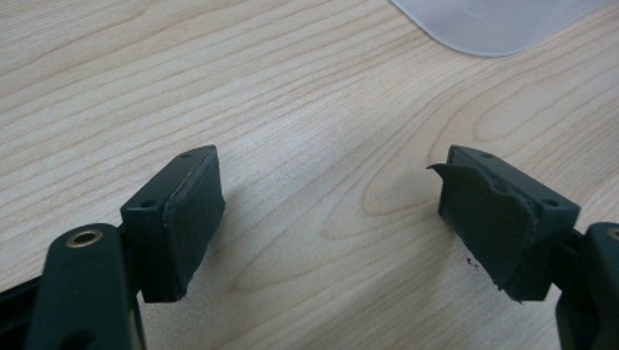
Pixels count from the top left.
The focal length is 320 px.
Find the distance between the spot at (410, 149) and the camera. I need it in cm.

approx. 11.4 cm

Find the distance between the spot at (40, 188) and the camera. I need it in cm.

approx. 10.7 cm

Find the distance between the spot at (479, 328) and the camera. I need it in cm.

approx. 9.0 cm

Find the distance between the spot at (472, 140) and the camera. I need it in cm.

approx. 11.6 cm

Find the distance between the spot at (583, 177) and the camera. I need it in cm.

approx. 11.0 cm

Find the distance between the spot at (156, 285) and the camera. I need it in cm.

approx. 6.9 cm

